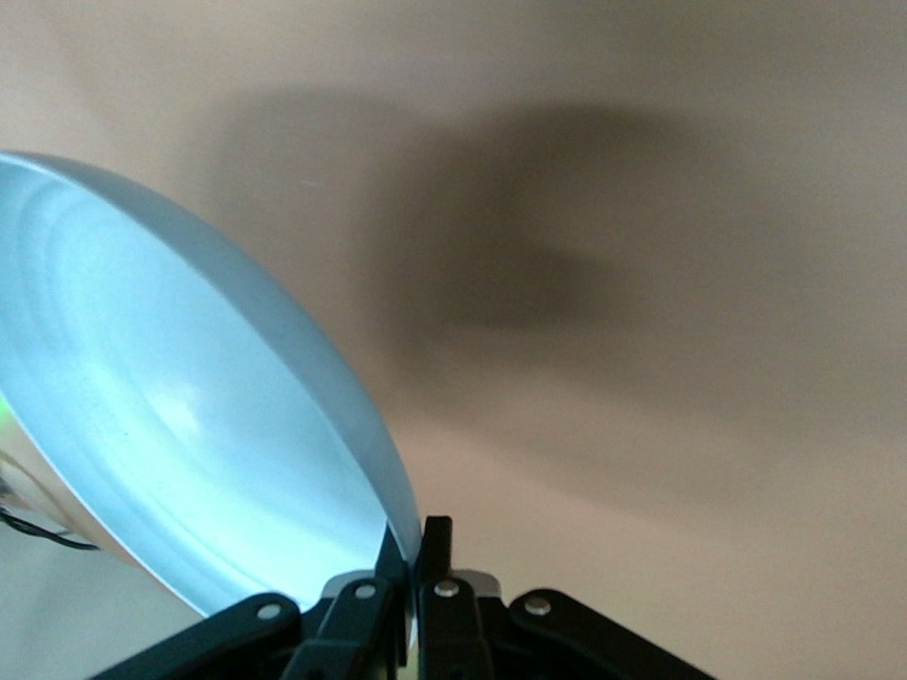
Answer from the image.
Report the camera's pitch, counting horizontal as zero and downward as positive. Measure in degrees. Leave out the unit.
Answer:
46
